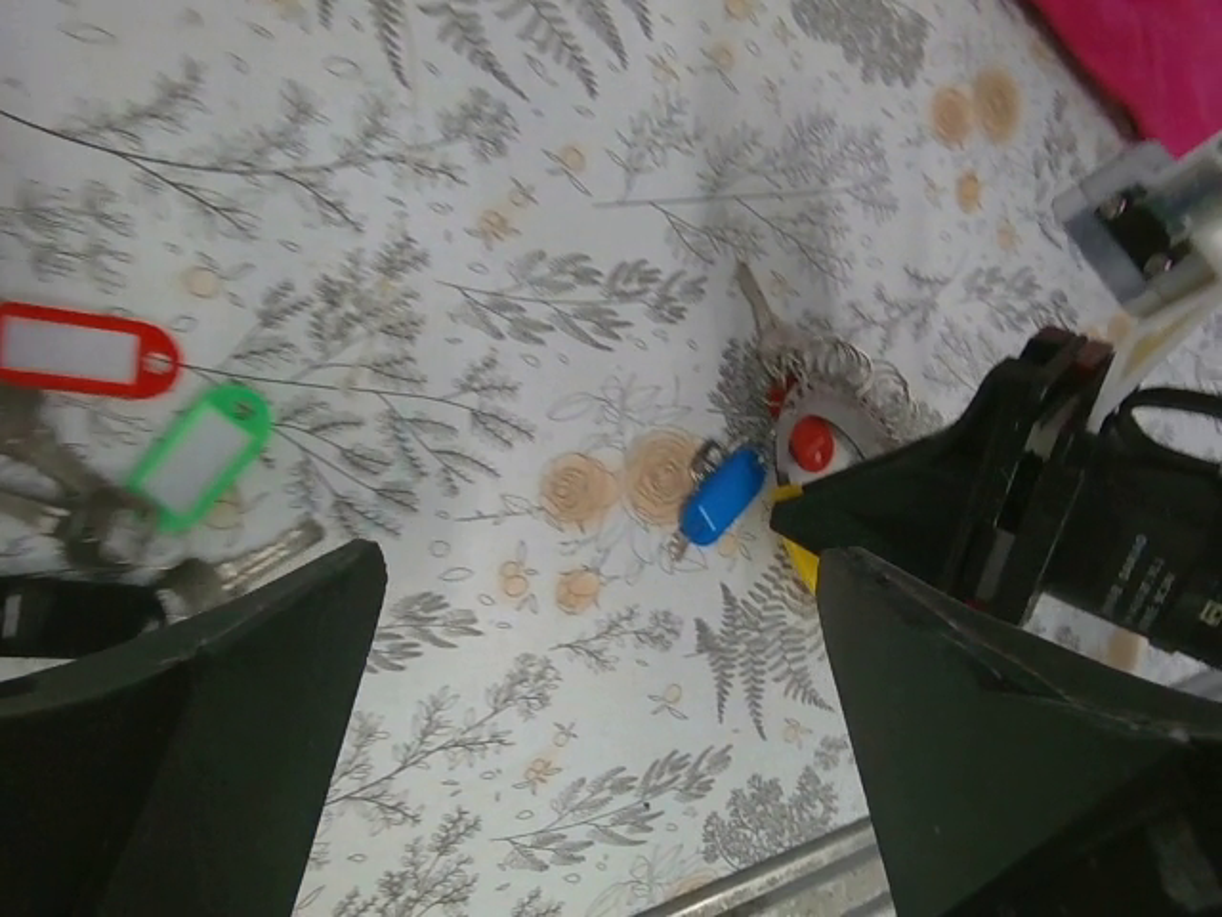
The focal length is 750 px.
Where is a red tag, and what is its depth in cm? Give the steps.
Location: (52, 348)
Edges: (83, 392), (93, 314)
Span in the image = √((93 - 83)² + (392 - 314)²) = 79 px
Real span ≈ 2.2 cm
Distance = focal length · real span / span in the image = 750 · 2.2 / 79 = 20.9 cm
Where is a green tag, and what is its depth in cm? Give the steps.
Location: (222, 430)
Edges: (158, 505), (255, 392)
Span in the image = √((255 - 158)² + (505 - 392)²) = 149 px
Real span ≈ 4.3 cm
Distance = focal length · real span / span in the image = 750 · 4.3 / 149 = 21.6 cm
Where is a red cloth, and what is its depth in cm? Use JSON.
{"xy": [1152, 52], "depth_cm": 43.4}
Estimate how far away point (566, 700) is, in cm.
28.6
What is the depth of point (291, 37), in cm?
22.7
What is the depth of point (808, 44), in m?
0.33
